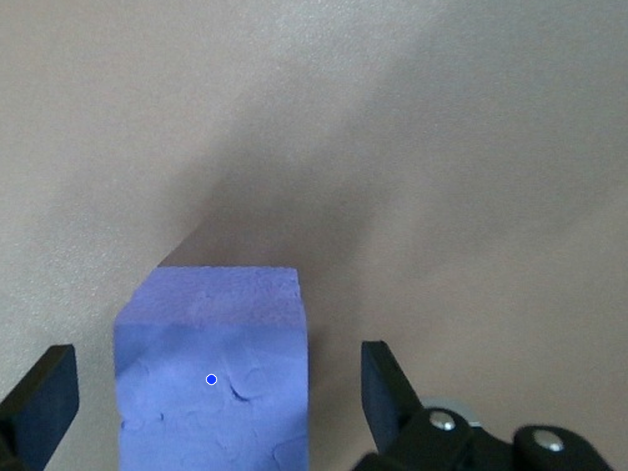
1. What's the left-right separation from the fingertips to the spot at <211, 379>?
left by 2 millimeters
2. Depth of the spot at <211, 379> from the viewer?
151 millimeters
